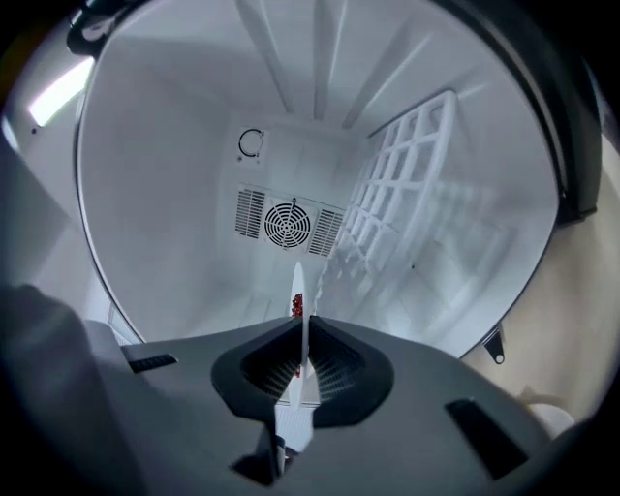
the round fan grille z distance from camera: 25 cm
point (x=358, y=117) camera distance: 13 cm
